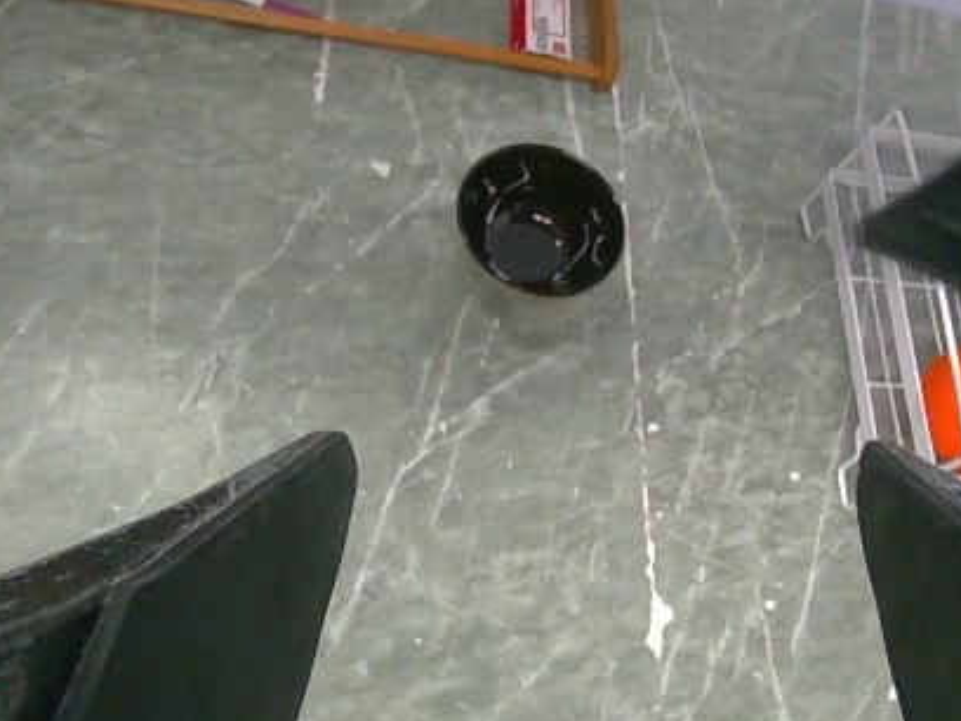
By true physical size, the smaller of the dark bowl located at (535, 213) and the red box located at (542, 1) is the red box.
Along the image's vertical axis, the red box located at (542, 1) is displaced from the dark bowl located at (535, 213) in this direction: up.
